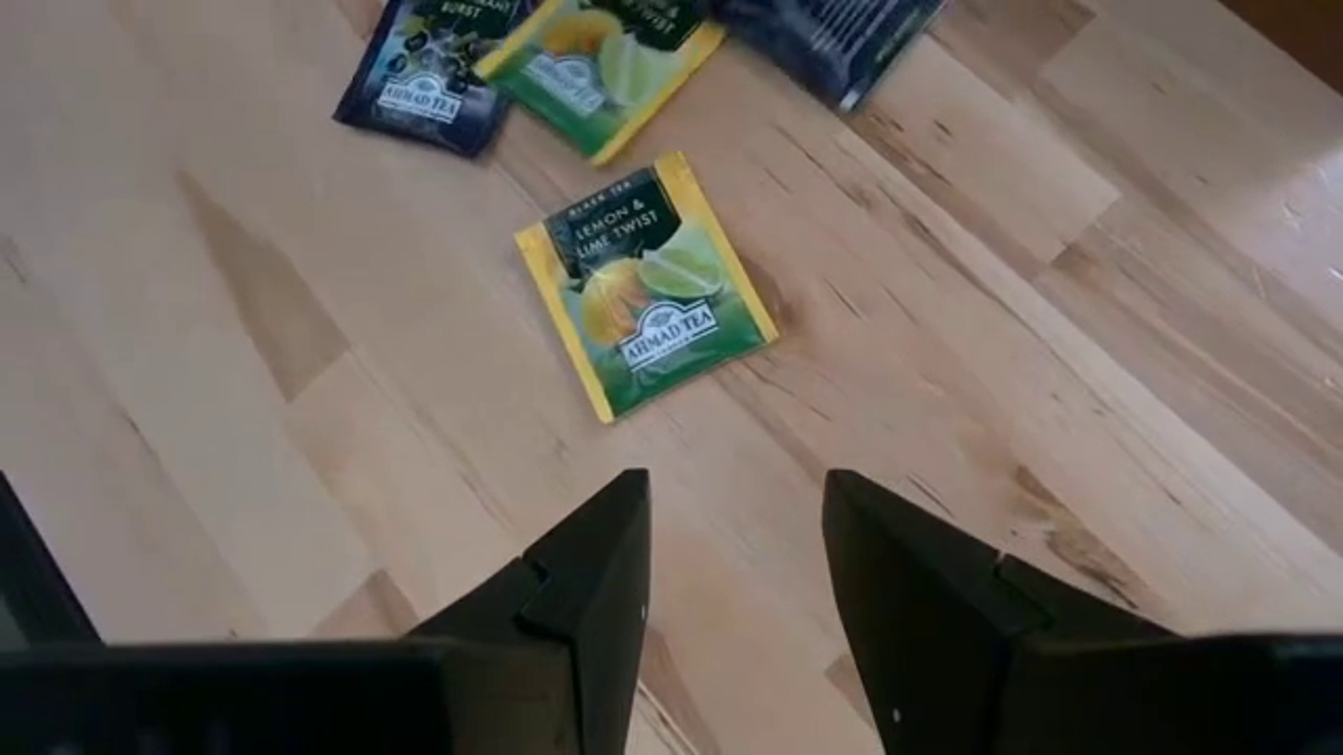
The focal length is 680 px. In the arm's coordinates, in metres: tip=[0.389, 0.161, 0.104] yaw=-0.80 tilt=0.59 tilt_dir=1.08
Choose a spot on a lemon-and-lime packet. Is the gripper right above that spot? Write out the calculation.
Lemon-and-lime packet: pixel (645, 288)
Going straight down, the gripper lands at: (786, 505)
Error right in the picture ~ -0.046 m
Error up in the picture ~ 0.072 m
Picture right, in the arm's axes = (cos(yaw), sin(yaw)) = (cos(-0.80), sin(-0.80)) = (0.697, -0.717)
Picture up, in the arm's axes = (-sin(yaw), cos(yaw)) = (0.717, 0.697)
Move = error right * picture right + error up * picture up = -0.046 * (0.697, -0.717) + 0.072 * (0.717, 0.697) = (0.020, 0.083) m
Target = tip + move = (0.389, 0.161) + (0.020, 0.083) = (0.409, 0.244) m
Distance to move = sqrt(0.020**2 + 0.083**2) = 0.085 m
Lined up (within 0.02 m)? 0.085 >= 0.02, so no
